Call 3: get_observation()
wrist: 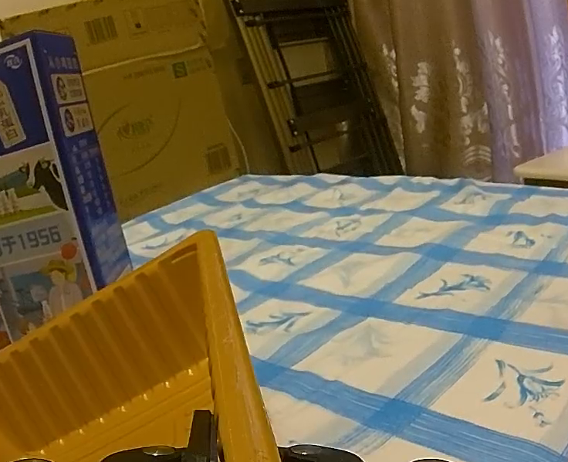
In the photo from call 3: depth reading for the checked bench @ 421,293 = 17.8 in
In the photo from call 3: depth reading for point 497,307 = 15.6 in
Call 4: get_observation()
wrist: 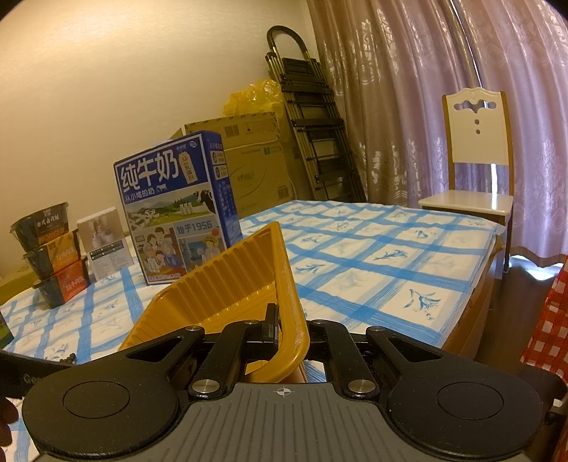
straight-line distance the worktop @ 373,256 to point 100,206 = 48.4 in
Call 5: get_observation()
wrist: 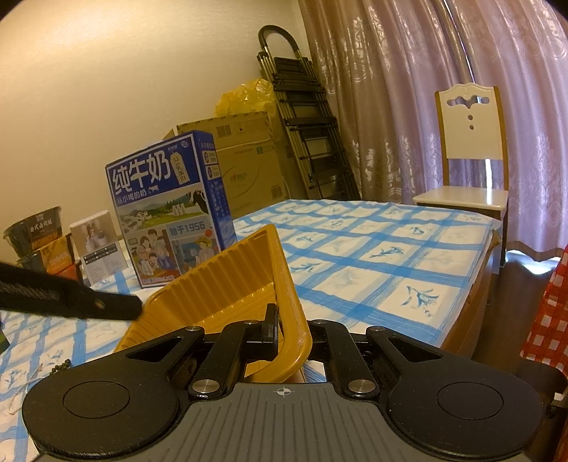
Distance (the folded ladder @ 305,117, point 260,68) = 18.1 in
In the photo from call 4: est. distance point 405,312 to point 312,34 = 84.4 in
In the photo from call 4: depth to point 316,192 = 61.9 in
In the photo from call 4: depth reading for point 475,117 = 35.9 in
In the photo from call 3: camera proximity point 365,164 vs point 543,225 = Point 543,225
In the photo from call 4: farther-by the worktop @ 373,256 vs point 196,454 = 16.4 in
